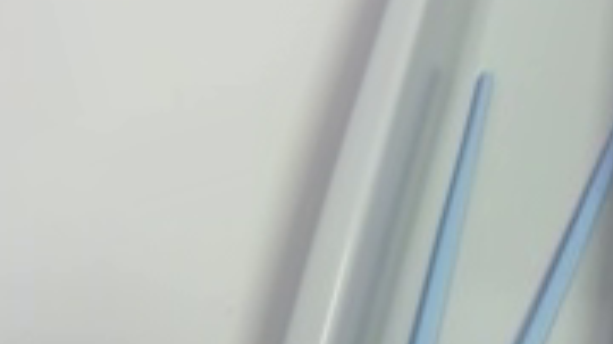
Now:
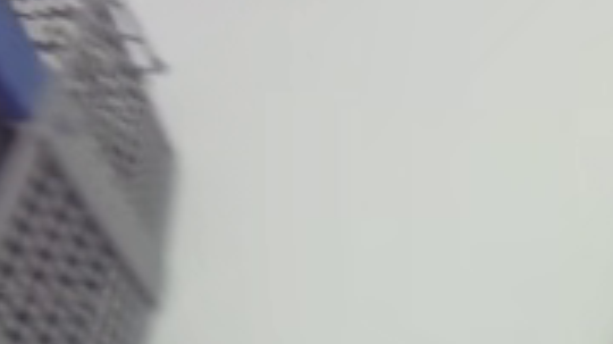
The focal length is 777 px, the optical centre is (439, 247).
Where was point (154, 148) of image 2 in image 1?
out of view
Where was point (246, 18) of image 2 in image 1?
out of view
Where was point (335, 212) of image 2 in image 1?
out of view
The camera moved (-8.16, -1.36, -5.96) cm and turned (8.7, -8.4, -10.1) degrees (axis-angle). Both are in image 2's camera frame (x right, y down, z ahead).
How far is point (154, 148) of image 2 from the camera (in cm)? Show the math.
Same point in image 1: out of view, so can't triangulate
Depth ≈ 30.1 cm
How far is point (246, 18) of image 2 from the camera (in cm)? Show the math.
Same point in image 1: out of view, so can't triangulate
Depth ≈ 39.1 cm
